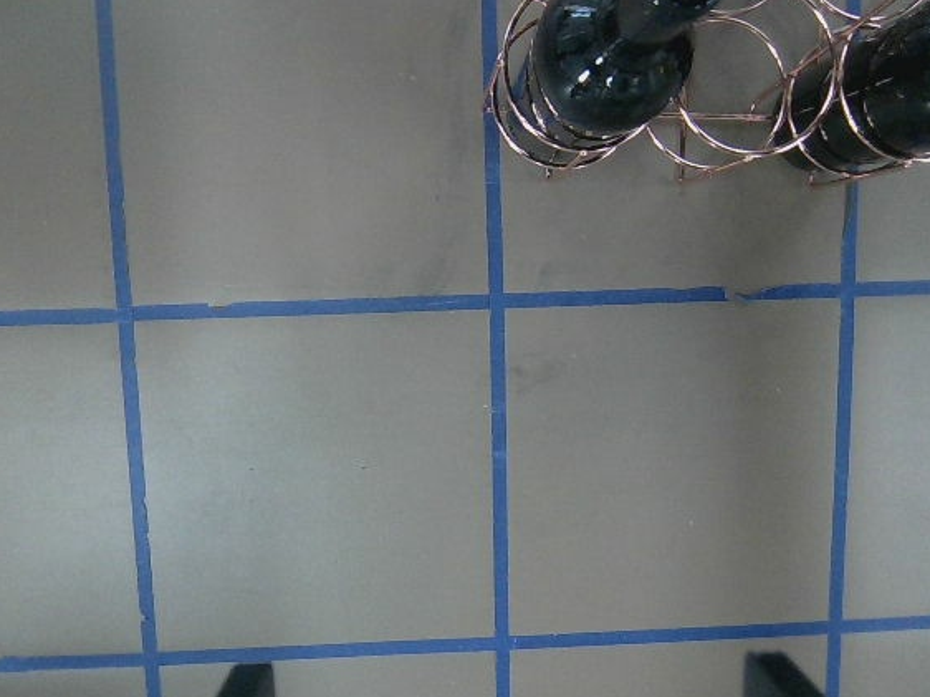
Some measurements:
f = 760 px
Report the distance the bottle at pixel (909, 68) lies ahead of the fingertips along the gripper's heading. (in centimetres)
21.2
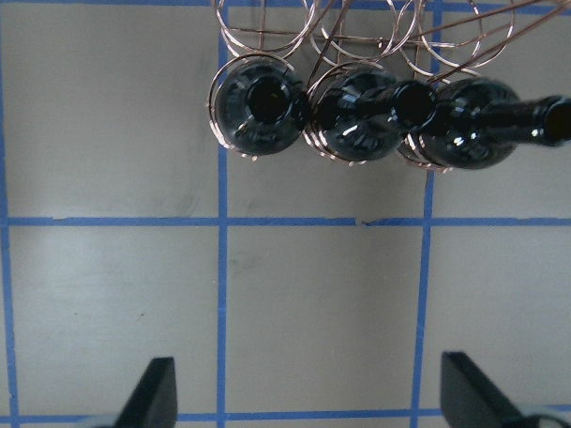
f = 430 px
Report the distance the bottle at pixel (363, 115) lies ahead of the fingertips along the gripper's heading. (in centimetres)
14.9
